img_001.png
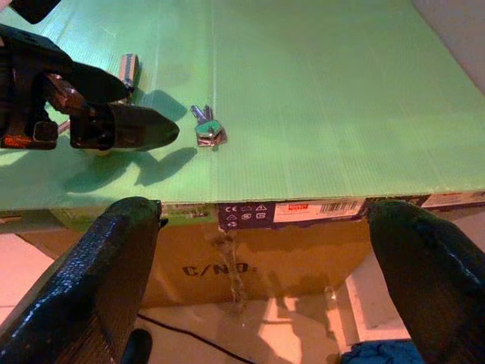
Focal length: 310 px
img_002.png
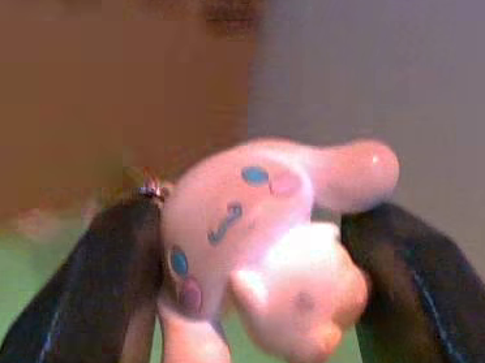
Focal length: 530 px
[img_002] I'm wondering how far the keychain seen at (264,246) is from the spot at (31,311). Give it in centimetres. Approximately 3.5 cm
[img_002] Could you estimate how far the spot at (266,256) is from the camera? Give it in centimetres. Approximately 8.3 cm
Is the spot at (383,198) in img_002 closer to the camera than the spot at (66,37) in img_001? Yes
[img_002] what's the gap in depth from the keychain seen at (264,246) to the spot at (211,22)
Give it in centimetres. Approximately 42.4 cm
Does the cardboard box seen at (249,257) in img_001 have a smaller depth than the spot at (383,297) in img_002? No
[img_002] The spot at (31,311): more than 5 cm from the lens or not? Yes
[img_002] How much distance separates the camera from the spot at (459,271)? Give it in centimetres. Approximately 7.1 cm
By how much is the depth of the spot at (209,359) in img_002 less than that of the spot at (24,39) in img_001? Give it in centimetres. 6.5 cm
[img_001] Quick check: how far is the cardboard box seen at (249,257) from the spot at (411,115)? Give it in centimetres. Approximately 29.7 cm
